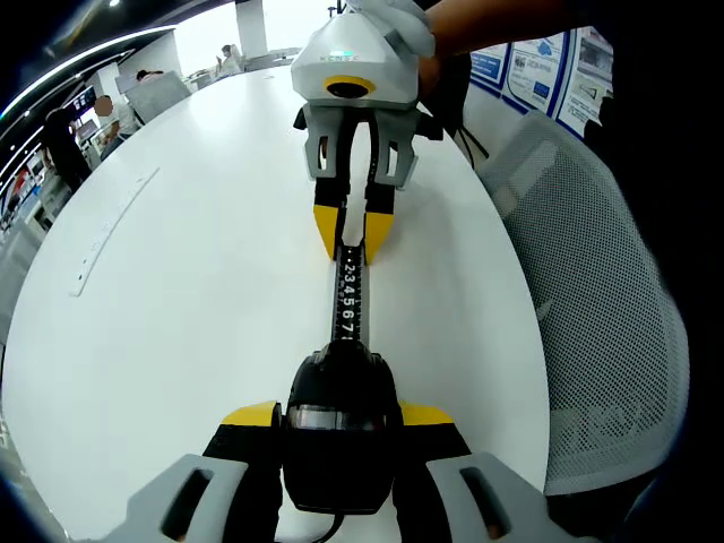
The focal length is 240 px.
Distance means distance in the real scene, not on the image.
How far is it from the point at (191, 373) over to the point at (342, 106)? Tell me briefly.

Looks like 24.4 cm.

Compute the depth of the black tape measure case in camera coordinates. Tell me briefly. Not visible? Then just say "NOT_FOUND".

9.3 cm, roughly.

